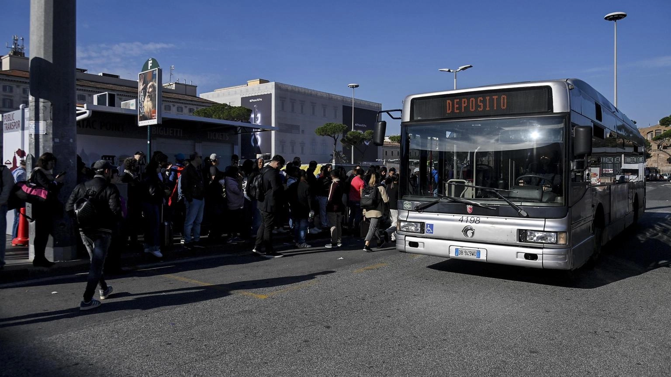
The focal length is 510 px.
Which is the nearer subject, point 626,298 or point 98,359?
point 98,359

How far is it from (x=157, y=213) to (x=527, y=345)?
635 cm

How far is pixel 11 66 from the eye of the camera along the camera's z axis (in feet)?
229

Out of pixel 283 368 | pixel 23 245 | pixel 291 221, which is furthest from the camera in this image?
pixel 291 221

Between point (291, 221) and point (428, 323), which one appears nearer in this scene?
point (428, 323)

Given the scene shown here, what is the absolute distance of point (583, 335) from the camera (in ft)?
16.1

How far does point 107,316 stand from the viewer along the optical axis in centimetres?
534

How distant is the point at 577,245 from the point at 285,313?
406 cm

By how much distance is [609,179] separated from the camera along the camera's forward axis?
29.4ft

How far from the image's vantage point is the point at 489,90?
7.12 meters

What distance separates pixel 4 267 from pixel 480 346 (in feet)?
21.6

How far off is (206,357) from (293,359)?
0.72 m

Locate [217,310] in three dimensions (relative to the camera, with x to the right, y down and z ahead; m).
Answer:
(-1.31, 1.35, 5.62)

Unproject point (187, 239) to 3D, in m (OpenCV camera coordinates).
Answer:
(-2.75, 0.95, 9.43)

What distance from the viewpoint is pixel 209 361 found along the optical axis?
4.08 metres

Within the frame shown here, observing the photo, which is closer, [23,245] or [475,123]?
[475,123]

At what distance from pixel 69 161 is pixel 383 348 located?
6.15 meters

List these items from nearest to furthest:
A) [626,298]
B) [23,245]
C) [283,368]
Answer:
[283,368], [626,298], [23,245]

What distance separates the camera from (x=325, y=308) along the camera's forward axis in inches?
226

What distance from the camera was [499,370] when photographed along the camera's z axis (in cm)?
398

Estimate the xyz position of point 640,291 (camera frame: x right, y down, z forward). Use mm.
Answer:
(4102, 1385, 6848)

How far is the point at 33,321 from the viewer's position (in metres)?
5.17

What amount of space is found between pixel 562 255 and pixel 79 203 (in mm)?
5767
